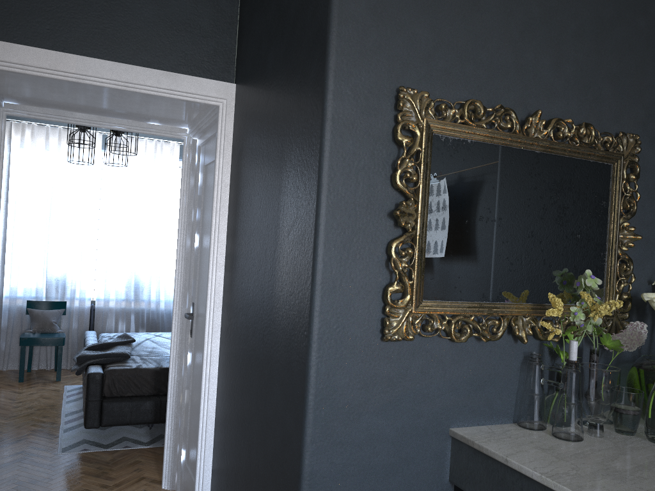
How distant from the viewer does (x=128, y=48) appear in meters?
2.48

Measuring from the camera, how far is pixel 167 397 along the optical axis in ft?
11.5

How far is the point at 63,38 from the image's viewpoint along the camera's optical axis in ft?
7.81

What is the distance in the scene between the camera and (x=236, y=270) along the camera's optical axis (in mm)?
2431

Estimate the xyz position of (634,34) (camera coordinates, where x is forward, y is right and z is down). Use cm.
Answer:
(213, 116, -83)

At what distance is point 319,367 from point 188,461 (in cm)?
203

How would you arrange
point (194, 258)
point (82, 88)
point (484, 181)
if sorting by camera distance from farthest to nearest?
point (194, 258) > point (82, 88) > point (484, 181)

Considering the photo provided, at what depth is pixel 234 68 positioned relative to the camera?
8.78ft

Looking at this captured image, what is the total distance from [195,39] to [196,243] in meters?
1.25

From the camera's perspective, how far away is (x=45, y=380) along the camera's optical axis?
598 centimetres

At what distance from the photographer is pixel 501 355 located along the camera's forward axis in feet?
6.28

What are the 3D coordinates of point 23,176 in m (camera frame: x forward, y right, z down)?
(6.35, -3.40, -0.88)

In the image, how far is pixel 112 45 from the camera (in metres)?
2.46

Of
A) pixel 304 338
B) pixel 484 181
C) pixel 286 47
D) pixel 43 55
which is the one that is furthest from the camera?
pixel 43 55

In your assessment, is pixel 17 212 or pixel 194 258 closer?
pixel 194 258

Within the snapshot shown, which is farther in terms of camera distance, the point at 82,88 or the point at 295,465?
the point at 82,88

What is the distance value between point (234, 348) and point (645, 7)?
2094 mm

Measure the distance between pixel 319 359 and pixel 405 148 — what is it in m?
0.67

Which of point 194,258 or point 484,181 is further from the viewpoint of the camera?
point 194,258

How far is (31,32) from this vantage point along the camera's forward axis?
7.66ft

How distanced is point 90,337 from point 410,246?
4651mm

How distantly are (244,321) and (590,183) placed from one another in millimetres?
1405

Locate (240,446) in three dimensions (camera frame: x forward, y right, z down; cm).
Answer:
(222, -34, 75)
